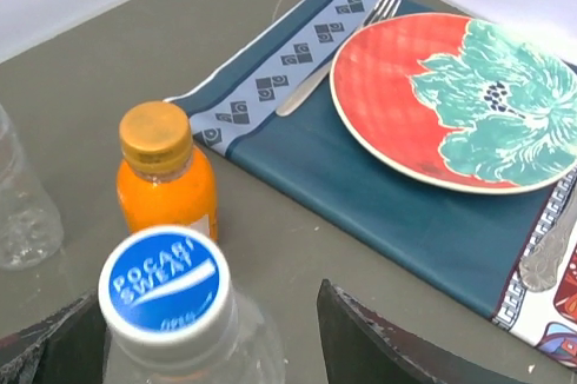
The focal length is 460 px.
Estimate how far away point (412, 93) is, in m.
0.415
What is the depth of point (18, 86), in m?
0.445
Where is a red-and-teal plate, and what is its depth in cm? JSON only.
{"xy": [462, 105], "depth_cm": 40.7}
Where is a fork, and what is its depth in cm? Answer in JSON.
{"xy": [386, 5], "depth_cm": 49.6}
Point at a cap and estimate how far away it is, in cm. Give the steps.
Position in the image: (164, 288)
Edges: (149, 228), (185, 372)
Size in the image = √((185 − 149)² + (372 − 228)²) = 148 px
True size ≈ 3.5 cm
Depth = focal length × true size ÷ size in the image = 460 × 3.5 ÷ 148 = 10.9 cm
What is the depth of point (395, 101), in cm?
40.9
